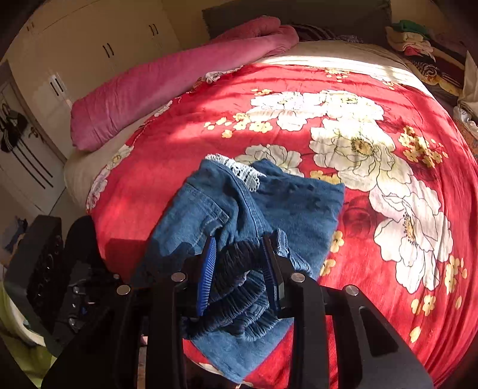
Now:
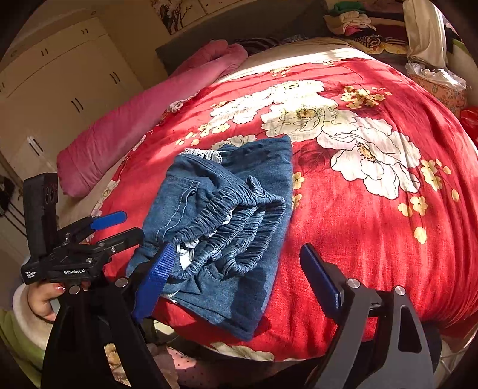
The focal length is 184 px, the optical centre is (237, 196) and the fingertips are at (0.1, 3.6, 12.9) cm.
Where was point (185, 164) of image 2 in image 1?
[214, 174]
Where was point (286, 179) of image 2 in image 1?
[327, 239]
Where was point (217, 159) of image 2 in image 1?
[254, 183]
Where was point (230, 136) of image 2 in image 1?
[270, 143]
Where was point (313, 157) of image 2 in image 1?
[360, 217]
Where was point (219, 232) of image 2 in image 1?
[233, 298]
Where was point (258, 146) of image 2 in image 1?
[308, 187]
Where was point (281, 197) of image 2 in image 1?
[307, 266]
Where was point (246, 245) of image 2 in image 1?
[260, 314]
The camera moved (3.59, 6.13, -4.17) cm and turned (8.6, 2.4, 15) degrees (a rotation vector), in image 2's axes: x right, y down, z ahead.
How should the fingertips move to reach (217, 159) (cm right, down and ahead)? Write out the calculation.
In image 1: (254, 183)
Lens distortion: small
Without the rotation = (254, 183) rotated by (-8.6, -2.4, -15) degrees = (246, 207)
Disparity in y = 207 - 159 = 48 px
Pixels from centre = 207 - 196 = 11 px
Depth = (focal length · move down - pixels from centre · move ahead) / disparity = (184 · 6.13 - 11 · (-4.17)) / 48 = (1127.92 - (-45.87)) / 48 = 1173.79 / 48 = 24.5 cm
Right of the camera ≈ -2.6 cm
Down from the camera ≈ -5.1 cm
From the fingertips = (right, down, depth) - fingertips = (-2.6, -5.1, 24.5) - (0.1, 3.6, 12.9) = (-2.7, -8.7, 11.6) cm
If I closed now, would that point be between the fingertips? no
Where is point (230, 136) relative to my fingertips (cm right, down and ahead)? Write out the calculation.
In image 1: (270, 143)
Lens distortion: small
Without the rotation = (270, 143) rotated by (-8.6, -2.4, -15) degrees = (250, 166)
Disparity in y = 166 - 136 = 30 px
Pixels from centre = 166 - 196 = -30 px
Depth = (focal length · move down - pixels from centre · move ahead) / disparity = (184 · 6.13 - (-30) · (-4.17)) / 30 = (1127.92 - 125.1) / 30 = 1002.82 / 30 = 33.4 cm
Right of the camera ≈ -1.3 cm
Down from the camera ≈ -11.3 cm
From the fingertips = (right, down, depth) - fingertips = (-1.3, -11.3, 33.4) - (0.1, 3.6, 12.9) = (-1.4, -14.9, 20.5) cm
If I closed now, would that point be between the fingertips? no
